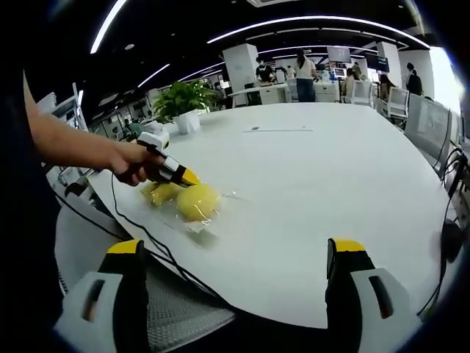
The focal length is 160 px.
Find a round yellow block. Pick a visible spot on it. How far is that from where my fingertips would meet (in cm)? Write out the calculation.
Where the fingertips would meet: at (248, 236), depth: about 12.8 cm
Round yellow block: at (197, 201), depth: about 27.3 cm
Ahead = object depth - fingertip depth = 27.3 - 12.8 = 14.5 cm
Right of the fingertips: about -8.2 cm
Down from the fingertips: about -0.4 cm
Total distance = sqrt(ahead^2 + right^2 + down^2) = sqrt(14.5^2 + (-8.2)^2 + (-0.4)^2) = 16.7 cm
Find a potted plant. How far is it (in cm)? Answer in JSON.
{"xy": [183, 103], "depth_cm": 76.9}
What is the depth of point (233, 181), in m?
0.373
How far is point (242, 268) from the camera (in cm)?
19.0
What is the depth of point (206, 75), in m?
5.445
